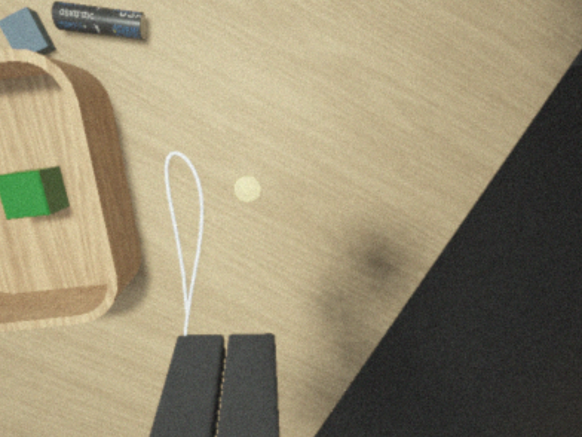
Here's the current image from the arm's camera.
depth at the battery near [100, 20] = 29.3 centimetres.
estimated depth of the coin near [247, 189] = 35.6 centimetres.
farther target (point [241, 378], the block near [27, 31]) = The block near [27, 31].
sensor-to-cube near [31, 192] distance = 30.0 centimetres.
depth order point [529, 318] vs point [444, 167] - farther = Point [529, 318].
